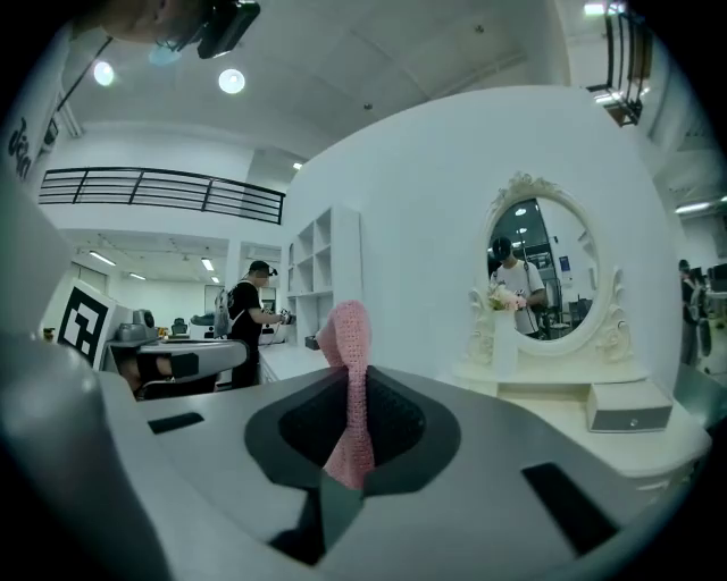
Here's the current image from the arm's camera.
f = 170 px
<question>Distance of the spot at pixel (302, 230) from the lens in meters?</question>
<answer>1.62</answer>
<question>In this image, which is closer: the spot at pixel (323, 157) or the spot at pixel (337, 244)?</question>
<answer>spot at pixel (337, 244)</answer>
<question>how far apart the spot at pixel (247, 233) and the spot at pixel (437, 251)
In meters, please.</question>
<answer>3.20</answer>
<question>How far off is the spot at pixel (368, 237) from whoever took this picture in meters?</question>
<answer>1.25</answer>
<question>How far does the spot at pixel (247, 233) lie from the point of view of this shot in meters?</question>
<answer>2.75</answer>
<question>How far is the spot at pixel (337, 244) from the spot at pixel (314, 252) in meters?</question>
<answer>0.31</answer>
